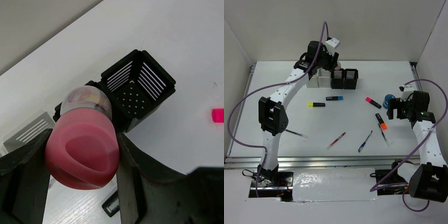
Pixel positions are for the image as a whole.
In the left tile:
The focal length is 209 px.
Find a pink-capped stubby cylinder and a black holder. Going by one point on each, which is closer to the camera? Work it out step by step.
Pink-capped stubby cylinder: pixel (81, 153), depth ≈ 11.4 cm
Black holder: pixel (137, 87), depth ≈ 39.7 cm
Comparison: 11.4 < 39.7
Closer: pink-capped stubby cylinder
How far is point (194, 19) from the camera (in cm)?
43.6
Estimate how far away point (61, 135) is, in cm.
11.6
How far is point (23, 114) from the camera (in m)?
0.410
